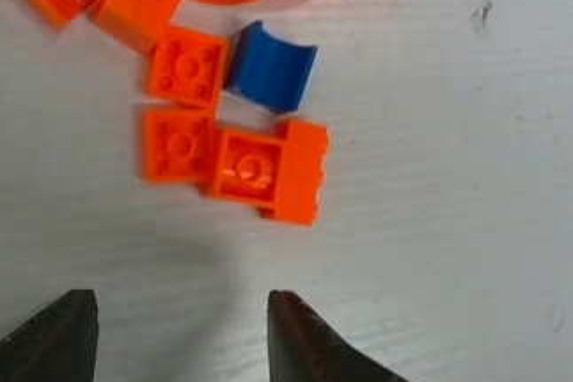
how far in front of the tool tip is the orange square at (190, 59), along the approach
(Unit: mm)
45 mm.

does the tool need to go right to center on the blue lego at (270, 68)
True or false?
True.

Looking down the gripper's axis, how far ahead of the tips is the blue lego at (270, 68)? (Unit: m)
0.046 m.

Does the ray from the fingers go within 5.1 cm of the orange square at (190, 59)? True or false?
True.

